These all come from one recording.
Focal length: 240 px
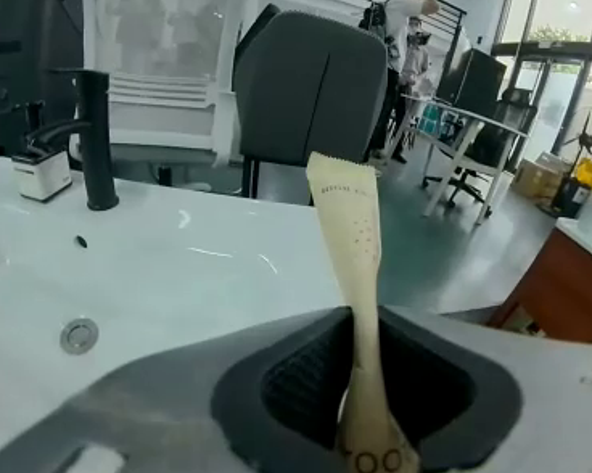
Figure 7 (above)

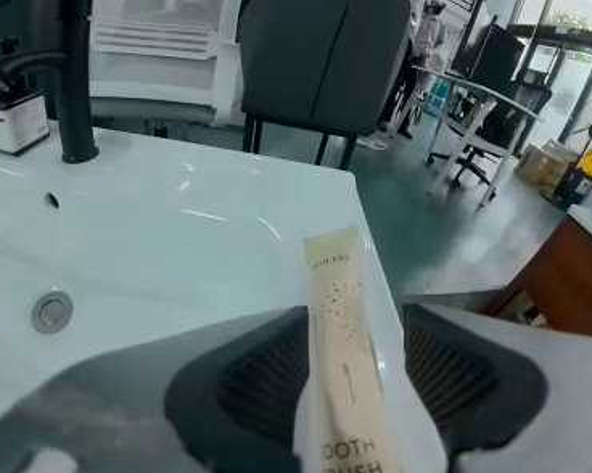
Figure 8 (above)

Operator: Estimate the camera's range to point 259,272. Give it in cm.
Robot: 19.9 cm.
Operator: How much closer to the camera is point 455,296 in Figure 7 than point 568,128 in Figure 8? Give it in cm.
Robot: 93.2 cm.
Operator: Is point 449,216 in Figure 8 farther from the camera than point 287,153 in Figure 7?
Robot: Yes.
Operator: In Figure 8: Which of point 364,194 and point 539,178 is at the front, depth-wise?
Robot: Point 364,194.
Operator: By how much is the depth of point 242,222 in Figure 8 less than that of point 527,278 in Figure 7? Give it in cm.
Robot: 45.6 cm.
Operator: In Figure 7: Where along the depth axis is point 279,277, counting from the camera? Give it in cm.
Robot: 27.6 cm.
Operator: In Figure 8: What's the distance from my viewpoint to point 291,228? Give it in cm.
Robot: 23.5 cm.
